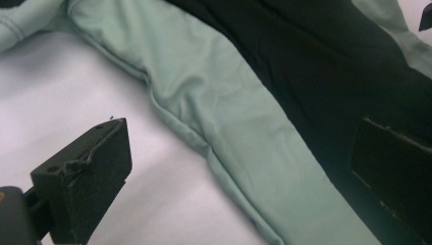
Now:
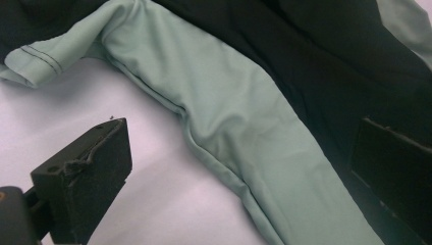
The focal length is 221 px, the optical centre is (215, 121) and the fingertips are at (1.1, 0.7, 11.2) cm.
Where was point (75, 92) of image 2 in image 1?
[43, 63]
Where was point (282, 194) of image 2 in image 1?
[244, 152]
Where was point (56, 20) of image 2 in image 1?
out of view
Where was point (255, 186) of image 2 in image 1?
[216, 144]
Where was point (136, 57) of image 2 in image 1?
[100, 27]
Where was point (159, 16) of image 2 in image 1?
out of view
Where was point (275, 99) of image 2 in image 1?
[238, 65]
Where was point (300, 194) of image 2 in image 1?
[262, 153]
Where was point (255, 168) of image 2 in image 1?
[215, 127]
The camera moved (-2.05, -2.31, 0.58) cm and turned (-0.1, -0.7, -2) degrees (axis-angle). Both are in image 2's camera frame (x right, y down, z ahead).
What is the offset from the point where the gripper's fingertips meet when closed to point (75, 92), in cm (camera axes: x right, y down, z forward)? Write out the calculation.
Same point in image 1: (43, 63)
Lens distortion: small
With the camera's turn undone = (43, 63) rotated by (0.1, 0.7, 2) degrees = (49, 57)
Shift in y = 57 - 92 = -35 px
Pixels from centre = 57 - 121 = -64 px
Depth = (focal length * move down - pixels from centre * move ahead) / shift = (221 * (-2.31) - (-64) * 0.58) / (-35) = (-510.51 - (-37.12)) / (-35) = -473.39 / (-35) = 13.5 cm
Right of the camera = (x - centre x) * depth / focal length = (75 - 215) * 13.5 / 221 = -8.6 cm
Down from the camera = (y - centre y) * depth / focal length = (92 - 121) * 13.5 / 221 = -1.8 cm
From the fingertips = (right, down, depth) - fingertips = (-8.6, -1.8, 13.5) - (1.1, 0.7, 11.2) = (-9.7, -2.5, 2.3) cm
Would closing now pinch that exact spot? no
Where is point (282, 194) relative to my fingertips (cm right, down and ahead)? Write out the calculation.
Same point in image 1: (244, 152)
Lens distortion: small
With the camera's turn undone = (244, 152) rotated by (0.1, 0.7, 2) degrees = (246, 153)
Shift in y = 153 - 194 = -41 px
Pixels from centre = 153 - 121 = 32 px
Depth = (focal length * move down - pixels from centre * move ahead) / shift = (221 * (-2.31) - 32 * 0.58) / (-41) = (-510.51 - 18.56) / (-41) = -529.07 / (-41) = 12.9 cm
Right of the camera = (x - centre x) * depth / focal length = (282 - 215) * 12.9 / 221 = 3.9 cm
Down from the camera = (y - centre y) * depth / focal length = (194 - 121) * 12.9 / 221 = 4.3 cm
From the fingertips = (right, down, depth) - fingertips = (3.9, 4.3, 12.9) - (1.1, 0.7, 11.2) = (2.8, 3.6, 1.7) cm
Would closing now pinch that exact spot? no
